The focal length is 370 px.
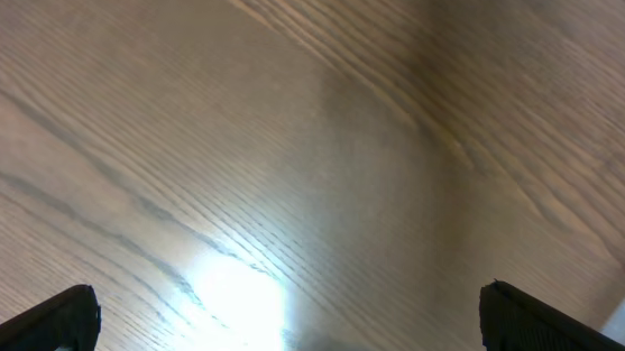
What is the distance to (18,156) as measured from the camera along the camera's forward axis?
32.7 cm

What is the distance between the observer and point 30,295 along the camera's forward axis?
332mm

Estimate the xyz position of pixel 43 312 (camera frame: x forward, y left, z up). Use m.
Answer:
(0.071, 0.054, -0.027)

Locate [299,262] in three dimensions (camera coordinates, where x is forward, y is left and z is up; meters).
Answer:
(0.332, 0.012, -0.079)

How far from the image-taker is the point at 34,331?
0.068m

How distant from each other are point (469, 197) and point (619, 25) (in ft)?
0.663

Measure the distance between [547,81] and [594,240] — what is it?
15.0 cm

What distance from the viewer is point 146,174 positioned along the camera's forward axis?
1.078 feet

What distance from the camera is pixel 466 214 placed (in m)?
0.331

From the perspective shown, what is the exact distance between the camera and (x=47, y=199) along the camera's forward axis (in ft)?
1.079

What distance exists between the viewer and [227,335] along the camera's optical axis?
0.334 meters

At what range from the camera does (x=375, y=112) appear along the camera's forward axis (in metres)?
0.327

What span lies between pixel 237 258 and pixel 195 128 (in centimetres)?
12.4

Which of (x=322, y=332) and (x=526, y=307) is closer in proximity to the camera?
(x=526, y=307)

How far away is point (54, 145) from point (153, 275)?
151 millimetres

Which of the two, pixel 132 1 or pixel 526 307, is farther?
pixel 132 1

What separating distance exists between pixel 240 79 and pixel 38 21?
0.194m

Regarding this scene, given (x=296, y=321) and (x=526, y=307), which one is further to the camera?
(x=296, y=321)

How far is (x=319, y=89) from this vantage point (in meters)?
0.327

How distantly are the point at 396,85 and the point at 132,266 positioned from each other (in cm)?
29.1

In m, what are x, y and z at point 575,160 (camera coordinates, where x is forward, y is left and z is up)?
(0.329, -0.235, 0.013)
